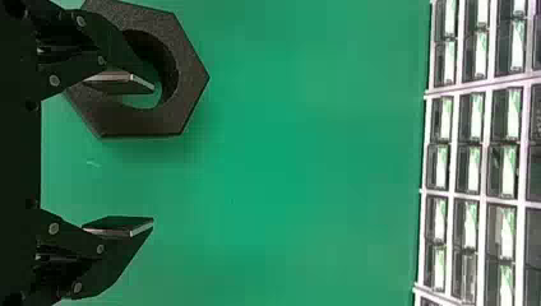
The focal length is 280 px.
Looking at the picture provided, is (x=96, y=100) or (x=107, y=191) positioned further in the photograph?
(x=107, y=191)

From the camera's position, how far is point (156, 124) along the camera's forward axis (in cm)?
18.4

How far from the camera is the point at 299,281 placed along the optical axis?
0.33 metres

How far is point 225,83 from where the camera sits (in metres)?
0.27

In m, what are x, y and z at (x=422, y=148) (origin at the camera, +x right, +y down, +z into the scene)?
(0.257, -0.012, 0.466)

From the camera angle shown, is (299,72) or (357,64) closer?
(299,72)

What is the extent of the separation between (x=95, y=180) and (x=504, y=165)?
481 millimetres

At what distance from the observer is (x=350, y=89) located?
0.37 m

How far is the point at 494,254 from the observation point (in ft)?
1.23

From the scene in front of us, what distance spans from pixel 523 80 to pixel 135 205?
48.7cm

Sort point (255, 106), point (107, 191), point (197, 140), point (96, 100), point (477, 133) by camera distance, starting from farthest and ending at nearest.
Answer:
point (477, 133) → point (255, 106) → point (197, 140) → point (107, 191) → point (96, 100)

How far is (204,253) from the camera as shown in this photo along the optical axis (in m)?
0.26

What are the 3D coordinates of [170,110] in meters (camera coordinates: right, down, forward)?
(-0.070, -0.031, 0.189)

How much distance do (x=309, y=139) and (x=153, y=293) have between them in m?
0.23

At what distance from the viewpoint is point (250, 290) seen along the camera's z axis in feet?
0.94

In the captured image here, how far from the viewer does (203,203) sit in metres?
0.26

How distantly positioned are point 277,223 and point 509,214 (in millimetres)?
317

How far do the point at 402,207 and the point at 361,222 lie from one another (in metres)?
0.10

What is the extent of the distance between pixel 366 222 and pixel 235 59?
28.4cm

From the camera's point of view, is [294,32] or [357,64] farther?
[357,64]

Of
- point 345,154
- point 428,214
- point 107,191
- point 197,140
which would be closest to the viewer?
point 107,191

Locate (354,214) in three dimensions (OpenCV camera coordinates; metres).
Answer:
(0.113, 0.082, 0.379)

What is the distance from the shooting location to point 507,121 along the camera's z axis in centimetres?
37.2
